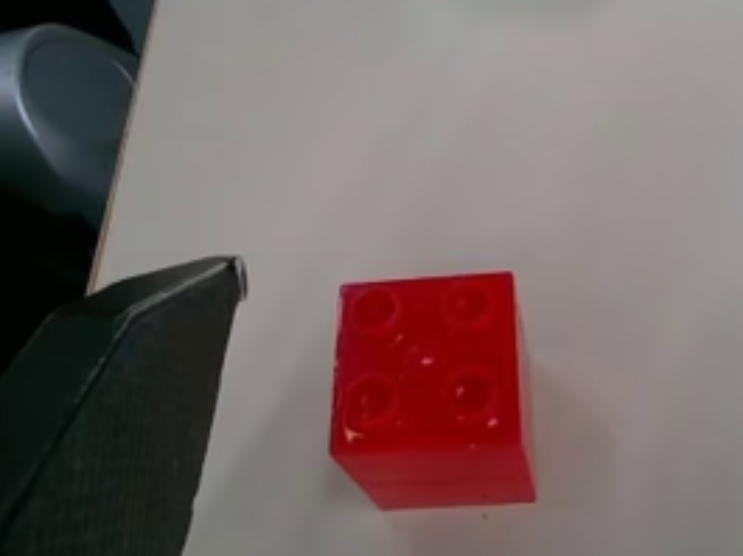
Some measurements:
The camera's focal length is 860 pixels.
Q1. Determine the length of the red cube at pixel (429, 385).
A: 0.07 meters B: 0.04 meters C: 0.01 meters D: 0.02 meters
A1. B

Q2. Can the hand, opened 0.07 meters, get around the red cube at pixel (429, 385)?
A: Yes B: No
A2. A

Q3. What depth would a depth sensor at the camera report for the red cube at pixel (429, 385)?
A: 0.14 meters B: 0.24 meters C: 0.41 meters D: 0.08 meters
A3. A

